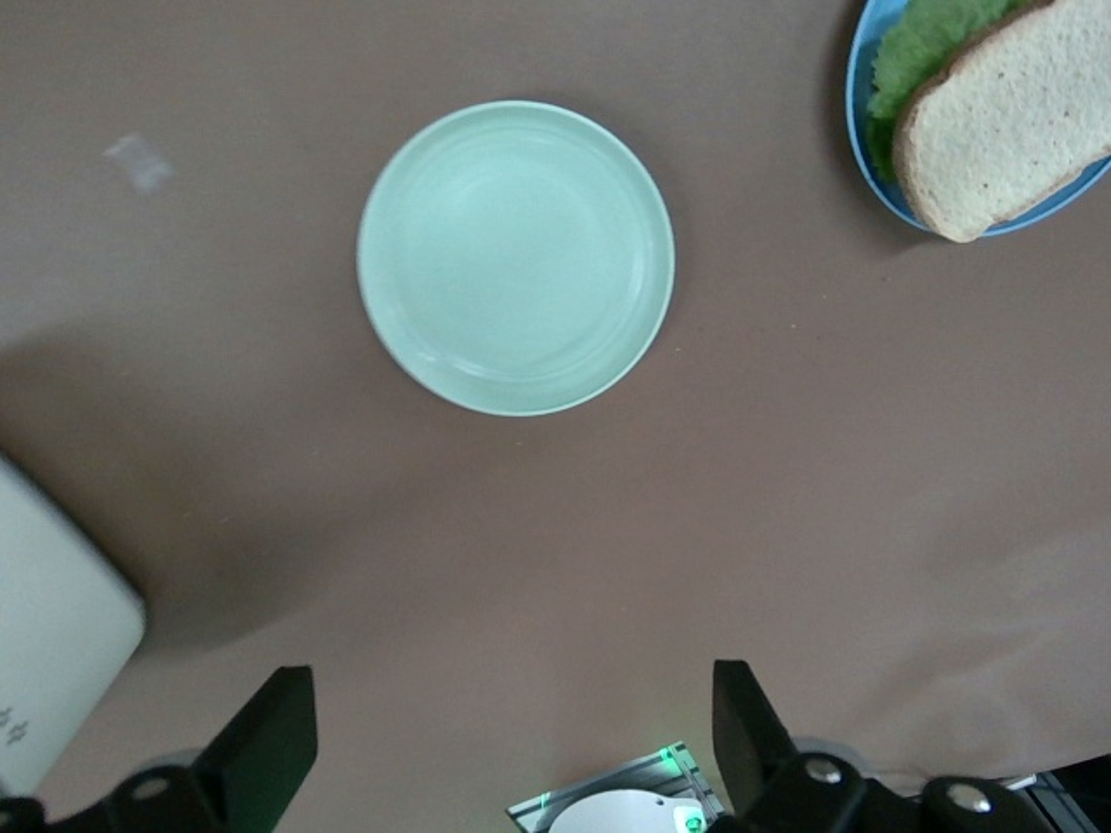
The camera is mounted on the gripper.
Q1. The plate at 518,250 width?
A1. 20.1 centimetres or so.

